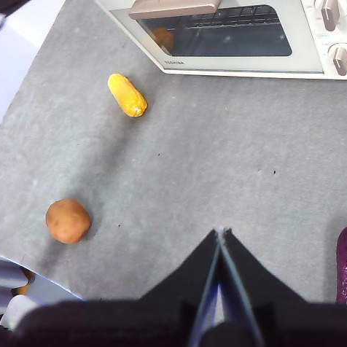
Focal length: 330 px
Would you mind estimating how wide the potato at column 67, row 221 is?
3.2 inches
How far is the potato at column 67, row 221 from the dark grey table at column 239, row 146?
12.0 inches
